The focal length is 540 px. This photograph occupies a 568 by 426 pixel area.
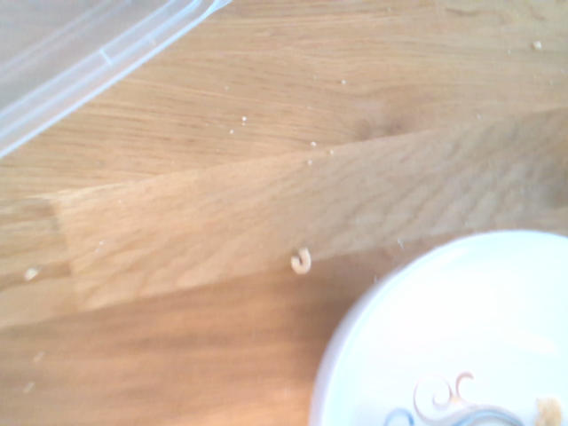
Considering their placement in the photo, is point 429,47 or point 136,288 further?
point 429,47

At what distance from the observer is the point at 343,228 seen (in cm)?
23.6

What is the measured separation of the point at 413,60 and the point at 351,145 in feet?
0.182

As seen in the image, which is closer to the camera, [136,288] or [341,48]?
[136,288]

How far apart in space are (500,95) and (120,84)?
18.0 centimetres

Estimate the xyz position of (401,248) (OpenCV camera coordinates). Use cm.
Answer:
(5.1, 1.8, 23.9)

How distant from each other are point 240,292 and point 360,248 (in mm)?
56

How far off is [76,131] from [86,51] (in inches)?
1.37

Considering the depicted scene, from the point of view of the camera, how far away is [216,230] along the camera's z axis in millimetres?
225

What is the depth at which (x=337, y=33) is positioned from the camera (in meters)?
0.258

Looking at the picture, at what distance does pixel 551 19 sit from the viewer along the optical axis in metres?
0.285

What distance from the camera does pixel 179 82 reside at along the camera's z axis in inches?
9.33

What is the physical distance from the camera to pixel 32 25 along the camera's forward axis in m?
0.229

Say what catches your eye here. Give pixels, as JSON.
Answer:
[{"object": "bowl", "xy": [453, 338]}]

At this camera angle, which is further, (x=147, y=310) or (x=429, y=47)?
(x=429, y=47)

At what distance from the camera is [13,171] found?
0.217 metres

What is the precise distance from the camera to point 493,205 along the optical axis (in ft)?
0.826

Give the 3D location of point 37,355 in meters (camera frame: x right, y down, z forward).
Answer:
(-0.092, 0.055, 0.203)
